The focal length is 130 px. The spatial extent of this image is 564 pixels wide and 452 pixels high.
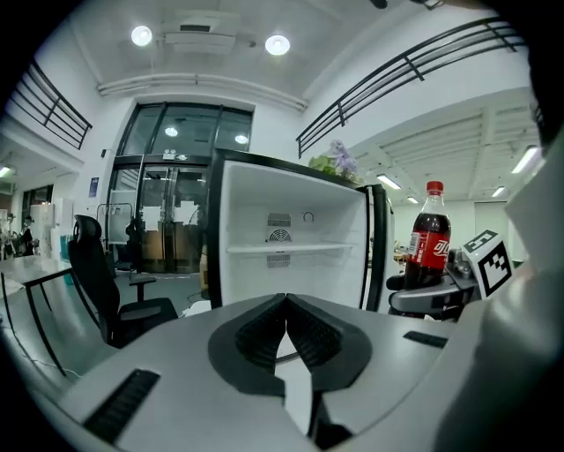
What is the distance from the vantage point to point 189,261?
105.64 inches

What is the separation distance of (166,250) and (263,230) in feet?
11.112

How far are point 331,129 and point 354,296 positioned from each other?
299.7 cm

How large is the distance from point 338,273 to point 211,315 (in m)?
0.457

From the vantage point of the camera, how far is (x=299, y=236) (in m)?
0.512

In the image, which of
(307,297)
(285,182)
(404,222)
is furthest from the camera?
(404,222)

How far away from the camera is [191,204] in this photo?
2.727 metres

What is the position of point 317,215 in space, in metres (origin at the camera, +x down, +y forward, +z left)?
(-0.049, 0.538, -0.141)

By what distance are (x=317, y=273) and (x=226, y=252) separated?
0.432 metres

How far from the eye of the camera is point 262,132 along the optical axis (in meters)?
3.041

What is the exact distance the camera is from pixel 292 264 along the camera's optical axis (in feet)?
1.650

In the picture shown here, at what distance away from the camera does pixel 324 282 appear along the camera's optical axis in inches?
19.78

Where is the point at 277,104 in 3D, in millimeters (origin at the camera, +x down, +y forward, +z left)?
(-3686, 3146, 193)

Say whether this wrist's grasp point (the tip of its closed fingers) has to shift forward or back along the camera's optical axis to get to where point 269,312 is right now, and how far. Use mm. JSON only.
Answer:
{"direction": "back", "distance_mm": 31}

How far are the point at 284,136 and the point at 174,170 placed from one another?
2962 mm

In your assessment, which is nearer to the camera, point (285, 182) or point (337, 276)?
point (285, 182)

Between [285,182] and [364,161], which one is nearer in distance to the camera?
[285,182]

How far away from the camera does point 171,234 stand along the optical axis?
8.345 feet

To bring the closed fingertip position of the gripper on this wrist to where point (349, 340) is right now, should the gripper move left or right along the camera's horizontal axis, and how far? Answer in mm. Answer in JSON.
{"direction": "right", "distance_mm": 20}

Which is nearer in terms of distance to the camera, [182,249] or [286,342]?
[286,342]

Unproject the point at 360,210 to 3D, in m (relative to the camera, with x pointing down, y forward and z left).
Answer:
(-0.052, 0.370, -0.234)

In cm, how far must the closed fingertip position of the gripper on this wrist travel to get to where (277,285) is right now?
40.3

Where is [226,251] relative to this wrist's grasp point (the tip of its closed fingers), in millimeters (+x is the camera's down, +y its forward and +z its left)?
(-13, 108, 107)

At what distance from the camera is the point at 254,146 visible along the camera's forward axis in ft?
9.794

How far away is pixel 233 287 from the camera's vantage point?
40.6cm

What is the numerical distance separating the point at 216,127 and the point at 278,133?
65.88 inches

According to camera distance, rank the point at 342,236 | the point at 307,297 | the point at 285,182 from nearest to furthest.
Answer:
the point at 307,297
the point at 285,182
the point at 342,236
